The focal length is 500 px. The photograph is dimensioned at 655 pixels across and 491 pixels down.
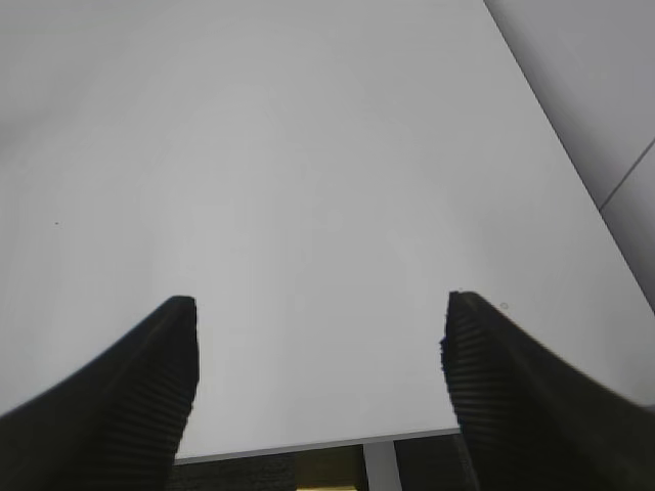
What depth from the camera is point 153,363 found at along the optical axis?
0.299ft

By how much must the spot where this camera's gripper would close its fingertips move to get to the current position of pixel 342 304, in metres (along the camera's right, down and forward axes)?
(0.011, 0.034, 0.265)

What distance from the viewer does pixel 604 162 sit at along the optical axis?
48.5cm

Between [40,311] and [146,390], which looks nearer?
[146,390]

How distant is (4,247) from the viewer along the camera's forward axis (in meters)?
0.397

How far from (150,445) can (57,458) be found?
0.032 m

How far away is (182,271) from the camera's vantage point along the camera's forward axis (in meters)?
0.394

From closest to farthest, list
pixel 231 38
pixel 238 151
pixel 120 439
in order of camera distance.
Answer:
pixel 120 439, pixel 238 151, pixel 231 38

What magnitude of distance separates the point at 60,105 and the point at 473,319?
19.85 inches

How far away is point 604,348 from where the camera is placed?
0.376m

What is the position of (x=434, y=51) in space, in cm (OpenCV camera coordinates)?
(12.0, -20.2, 58.2)

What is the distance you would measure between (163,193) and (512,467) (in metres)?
0.399

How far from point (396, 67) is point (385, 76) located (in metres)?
0.022

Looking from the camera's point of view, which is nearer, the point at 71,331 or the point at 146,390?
the point at 146,390

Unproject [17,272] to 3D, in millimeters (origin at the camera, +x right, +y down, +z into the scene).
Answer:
(-238, 35, 386)

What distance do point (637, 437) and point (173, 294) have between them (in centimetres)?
35.5

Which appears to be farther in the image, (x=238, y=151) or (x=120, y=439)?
(x=238, y=151)

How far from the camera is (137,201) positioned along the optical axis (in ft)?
1.415

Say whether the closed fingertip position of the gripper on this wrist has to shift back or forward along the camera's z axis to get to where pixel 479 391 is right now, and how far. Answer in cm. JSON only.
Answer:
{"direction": "back", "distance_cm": 2.1}

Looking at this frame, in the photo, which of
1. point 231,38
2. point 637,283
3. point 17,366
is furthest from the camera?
point 231,38

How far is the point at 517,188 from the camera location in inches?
18.23

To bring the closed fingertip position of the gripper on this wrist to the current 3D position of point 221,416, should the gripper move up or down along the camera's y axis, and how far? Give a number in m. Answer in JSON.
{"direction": "down", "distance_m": 0.100}

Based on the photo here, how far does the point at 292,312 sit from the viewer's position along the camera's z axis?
14.95 inches

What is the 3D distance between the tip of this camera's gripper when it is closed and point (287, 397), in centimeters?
24.2

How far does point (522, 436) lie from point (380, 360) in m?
0.288

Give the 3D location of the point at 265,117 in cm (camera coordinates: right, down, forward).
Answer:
(-6.4, -11.0, 50.2)

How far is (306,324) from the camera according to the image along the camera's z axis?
0.374 metres
